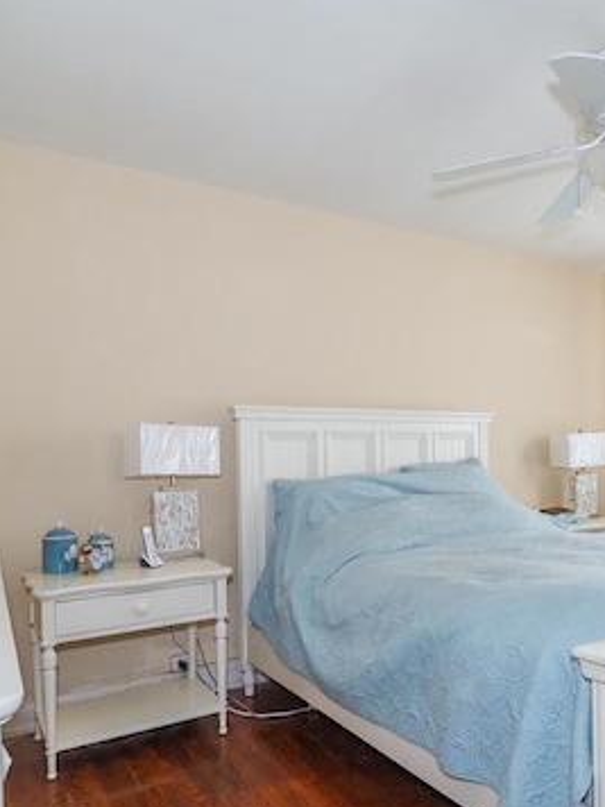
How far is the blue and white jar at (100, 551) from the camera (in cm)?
265.2
